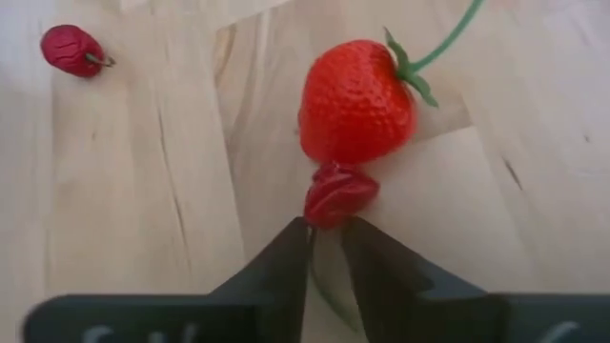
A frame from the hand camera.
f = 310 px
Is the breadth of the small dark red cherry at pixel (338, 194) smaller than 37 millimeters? yep
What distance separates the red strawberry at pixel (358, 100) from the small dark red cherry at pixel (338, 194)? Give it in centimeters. ~2.6 centimeters
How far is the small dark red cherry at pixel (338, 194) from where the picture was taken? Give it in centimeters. Roughly 8.7 centimeters from the viewpoint.
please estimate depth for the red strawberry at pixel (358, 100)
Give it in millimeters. 82 millimeters from the camera.
